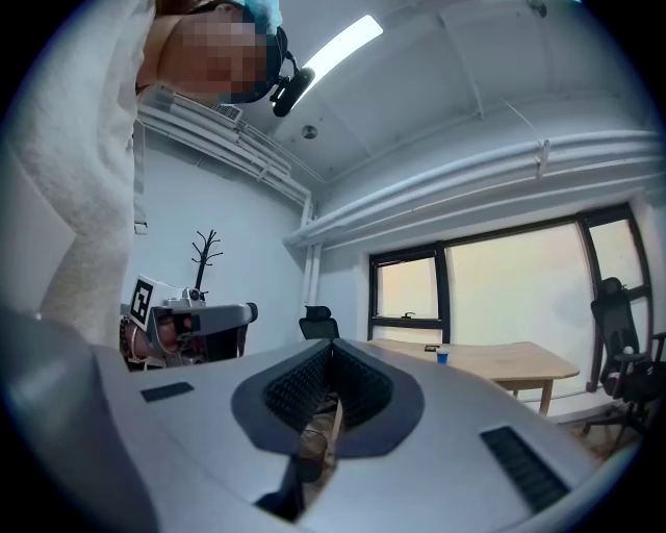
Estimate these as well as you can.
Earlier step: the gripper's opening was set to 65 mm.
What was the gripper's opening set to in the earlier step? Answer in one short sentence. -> The gripper's opening was set to 65 mm.
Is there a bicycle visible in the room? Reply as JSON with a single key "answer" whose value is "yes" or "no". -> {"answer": "no"}
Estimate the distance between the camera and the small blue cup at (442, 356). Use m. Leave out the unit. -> 0.67
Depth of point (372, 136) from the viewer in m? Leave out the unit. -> 1.82
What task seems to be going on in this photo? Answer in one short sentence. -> A person wearing head-mounted gear seems to be working with a gripper device in a room.
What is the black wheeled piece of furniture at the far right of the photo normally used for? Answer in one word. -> Sitting
